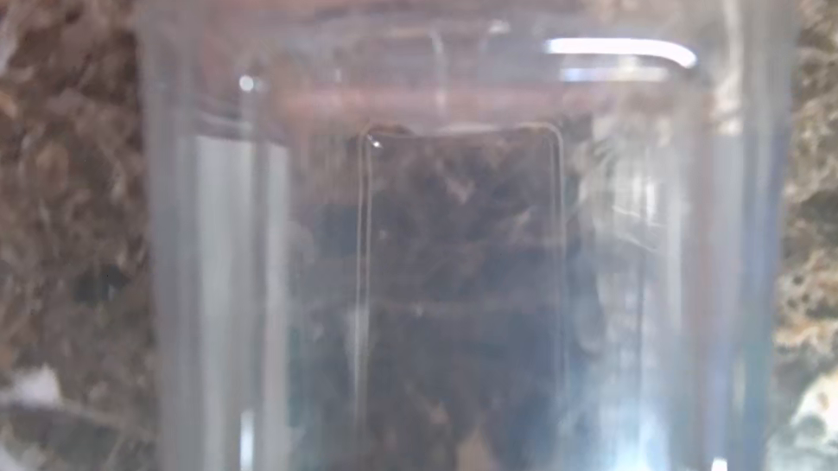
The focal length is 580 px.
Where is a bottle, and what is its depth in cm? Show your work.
Position in the image: (466, 149)
Endpoints: (161, 360), (767, 360)
Size in the image = 767 - 161 = 606 px
Real size ≈ 10.9 cm
Depth = focal length · real size / size in the image = 580 · 10.9 / 606 = 10.4 cm
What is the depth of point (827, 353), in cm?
10.5
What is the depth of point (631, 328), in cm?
10.5
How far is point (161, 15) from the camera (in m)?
0.101
